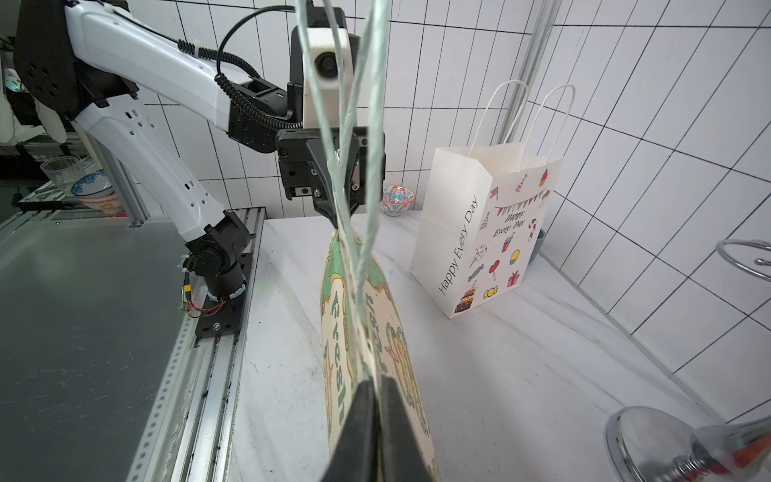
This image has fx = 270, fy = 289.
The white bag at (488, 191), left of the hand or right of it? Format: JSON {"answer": "right"}
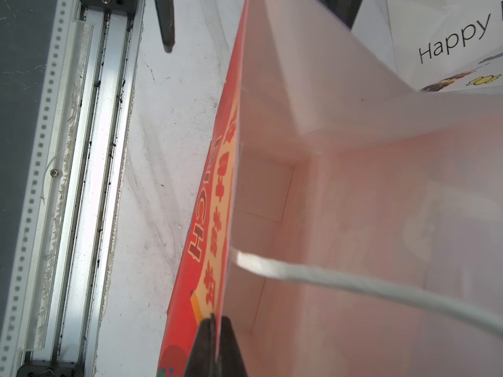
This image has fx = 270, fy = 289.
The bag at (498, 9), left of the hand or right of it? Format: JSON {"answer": "right"}
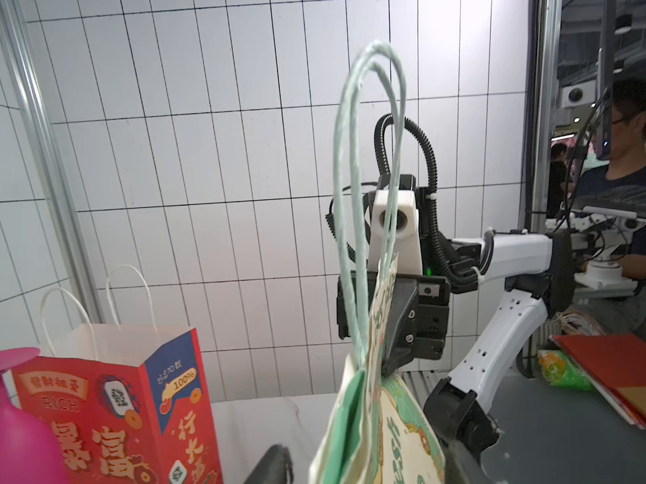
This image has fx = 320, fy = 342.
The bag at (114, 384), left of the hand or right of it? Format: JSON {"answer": "left"}
